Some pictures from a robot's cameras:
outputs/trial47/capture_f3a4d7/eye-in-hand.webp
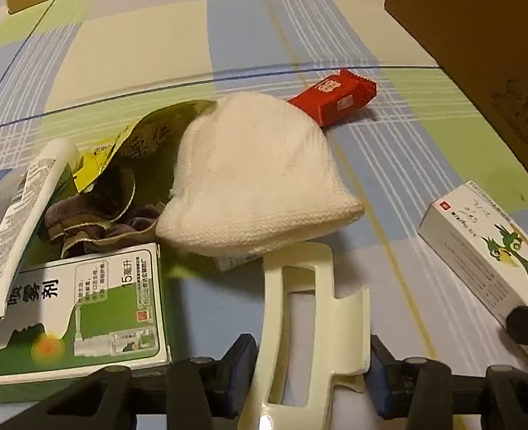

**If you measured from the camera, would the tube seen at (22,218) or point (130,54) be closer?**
The tube seen at (22,218)

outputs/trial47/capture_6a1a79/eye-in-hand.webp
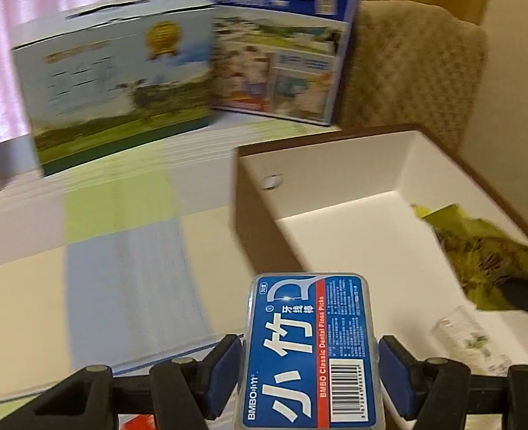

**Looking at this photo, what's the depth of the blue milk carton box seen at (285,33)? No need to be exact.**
534 millimetres

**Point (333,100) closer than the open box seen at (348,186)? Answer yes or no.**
No

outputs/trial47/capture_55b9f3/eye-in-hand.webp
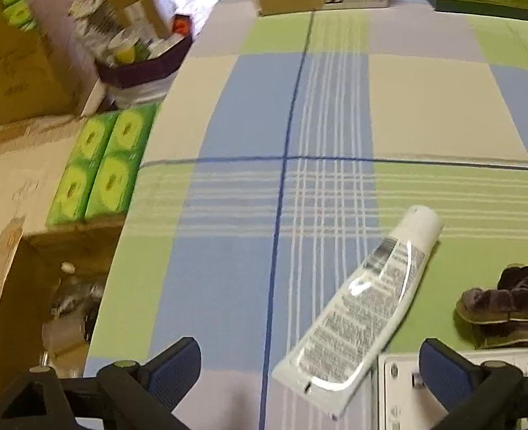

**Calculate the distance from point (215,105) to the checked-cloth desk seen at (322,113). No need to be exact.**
105 millimetres

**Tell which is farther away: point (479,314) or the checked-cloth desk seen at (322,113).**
The checked-cloth desk seen at (322,113)

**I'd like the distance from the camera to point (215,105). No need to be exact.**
372 millimetres

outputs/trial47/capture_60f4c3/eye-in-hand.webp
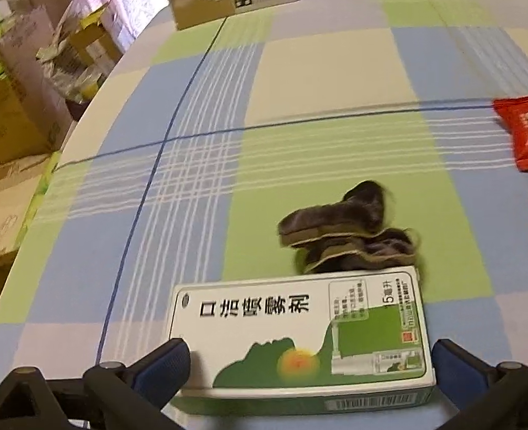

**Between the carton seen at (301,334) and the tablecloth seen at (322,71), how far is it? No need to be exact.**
277 millimetres

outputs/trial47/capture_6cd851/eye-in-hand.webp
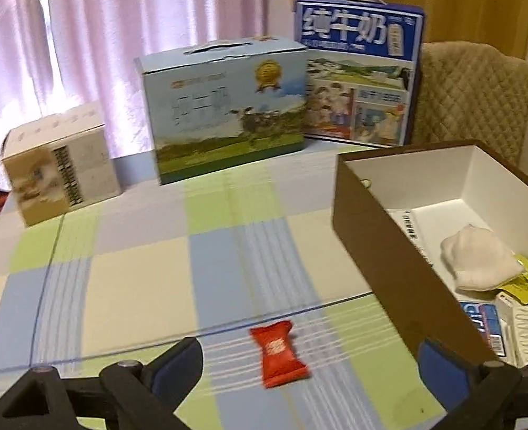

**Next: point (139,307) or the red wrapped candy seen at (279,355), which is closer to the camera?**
The red wrapped candy seen at (279,355)

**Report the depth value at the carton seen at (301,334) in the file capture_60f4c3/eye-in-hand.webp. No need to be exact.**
152 millimetres

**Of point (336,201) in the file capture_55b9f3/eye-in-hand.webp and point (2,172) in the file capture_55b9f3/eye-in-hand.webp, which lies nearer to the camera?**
Point (336,201) in the file capture_55b9f3/eye-in-hand.webp

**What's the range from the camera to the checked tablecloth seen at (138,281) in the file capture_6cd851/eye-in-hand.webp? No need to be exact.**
484 millimetres

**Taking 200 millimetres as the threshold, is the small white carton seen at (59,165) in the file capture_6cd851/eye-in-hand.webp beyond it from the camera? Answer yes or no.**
Yes

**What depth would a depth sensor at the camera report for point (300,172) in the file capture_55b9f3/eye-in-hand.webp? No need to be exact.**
304 millimetres

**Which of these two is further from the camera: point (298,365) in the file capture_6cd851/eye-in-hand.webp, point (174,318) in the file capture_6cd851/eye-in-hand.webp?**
Point (174,318) in the file capture_6cd851/eye-in-hand.webp

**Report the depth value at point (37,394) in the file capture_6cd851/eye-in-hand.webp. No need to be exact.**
79 millimetres

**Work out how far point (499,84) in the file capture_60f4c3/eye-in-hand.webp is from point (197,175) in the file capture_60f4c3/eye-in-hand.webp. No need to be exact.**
274 millimetres

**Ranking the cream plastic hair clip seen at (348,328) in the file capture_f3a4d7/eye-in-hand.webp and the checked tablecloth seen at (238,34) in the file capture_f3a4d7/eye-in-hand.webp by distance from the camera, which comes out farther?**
The checked tablecloth

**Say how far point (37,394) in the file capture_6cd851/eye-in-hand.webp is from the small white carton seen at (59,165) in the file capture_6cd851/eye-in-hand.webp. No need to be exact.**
560 millimetres

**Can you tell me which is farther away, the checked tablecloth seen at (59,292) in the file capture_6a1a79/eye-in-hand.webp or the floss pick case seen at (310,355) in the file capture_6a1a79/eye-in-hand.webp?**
The checked tablecloth

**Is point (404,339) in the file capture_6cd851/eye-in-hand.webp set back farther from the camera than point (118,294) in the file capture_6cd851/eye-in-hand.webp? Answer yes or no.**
No

